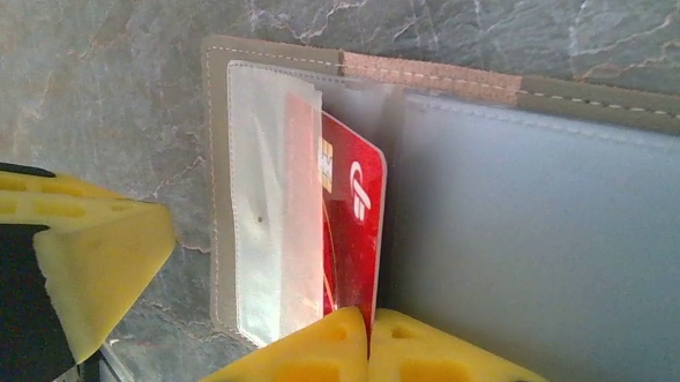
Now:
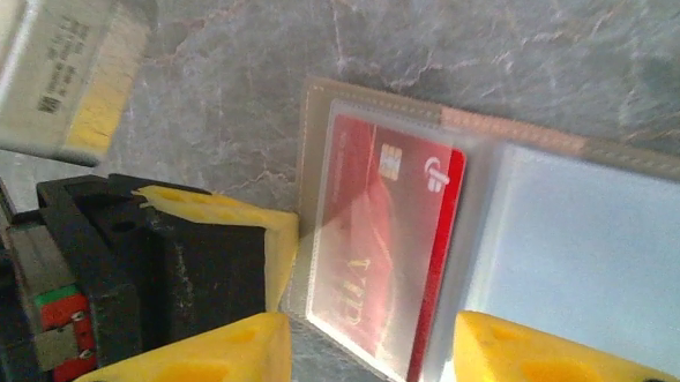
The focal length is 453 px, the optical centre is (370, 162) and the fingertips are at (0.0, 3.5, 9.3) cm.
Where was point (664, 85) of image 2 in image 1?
out of view
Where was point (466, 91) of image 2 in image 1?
[377, 34]
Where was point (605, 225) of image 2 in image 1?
[530, 200]
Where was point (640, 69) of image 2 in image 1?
out of view
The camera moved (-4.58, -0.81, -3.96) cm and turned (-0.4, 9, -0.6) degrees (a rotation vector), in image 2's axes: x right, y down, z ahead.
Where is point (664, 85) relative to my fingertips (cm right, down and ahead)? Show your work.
Same point in image 1: out of view, so can't triangulate
Estimated depth ~ 11.5 cm
Right of the camera = (x - centre x) * depth / focal length = (664 - 370) * 11.5 / 453 = 7.5 cm
Down from the camera = (y - centre y) * depth / focal length = (85 - 162) * 11.5 / 453 = -2.0 cm
From the fingertips = (right, down, depth) - fingertips = (7.5, -2.0, 11.5) - (0.0, 3.5, 9.3) = (7.5, -5.5, 2.2) cm
Would closing now pinch that exact spot? no
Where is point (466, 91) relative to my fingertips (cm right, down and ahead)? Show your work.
Same point in image 1: (377, 34)
Lens distortion: small
With the camera's turn undone = (377, 34) rotated by (0.4, -9, 0.6) degrees = (307, 29)
Shift in x = 307 - 466 = -159 px
Pixels from centre = 307 - 370 = -63 px
Depth = (focal length * move right - pixels from centre * move ahead) / shift = (453 * (-4.58) - (-63) * (-3.96)) / (-159) = (-2074.74 - 249.48) / (-159) = -2324.22 / (-159) = 14.6 cm
Right of the camera = (x - centre x) * depth / focal length = (466 - 370) * 14.6 / 453 = 3.1 cm
Down from the camera = (y - centre y) * depth / focal length = (91 - 162) * 14.6 / 453 = -2.3 cm
From the fingertips = (right, down, depth) - fingertips = (3.1, -2.3, 14.6) - (0.0, 3.5, 9.3) = (3.1, -5.8, 5.3) cm
Would closing now pinch that exact spot? no
